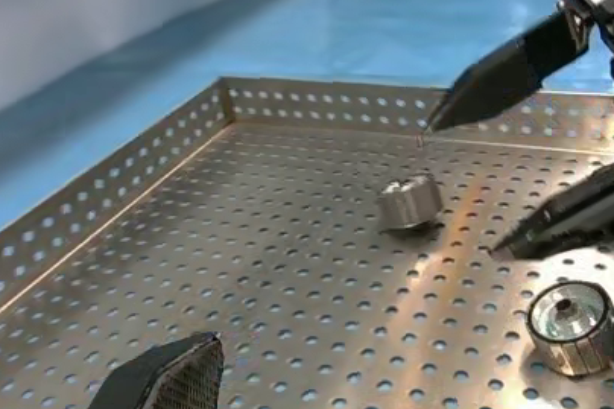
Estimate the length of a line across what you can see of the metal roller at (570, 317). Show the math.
True size ≈ 4.1 cm
Opposite edges: (570, 282), (570, 374)
Apparent size = 374 - 282 = 92 px
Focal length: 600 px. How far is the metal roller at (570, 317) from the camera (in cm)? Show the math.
Depth = focal length × true size / apparent size = 600 × 4.1 / 92 = 26.7 cm
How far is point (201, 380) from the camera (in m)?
0.094
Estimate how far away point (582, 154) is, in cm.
39.6
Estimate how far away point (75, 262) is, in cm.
37.4
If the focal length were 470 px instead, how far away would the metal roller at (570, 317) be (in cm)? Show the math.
Depth = focal length × true size / apparent size = 470 × 4.1 / 92 = 20.9 cm
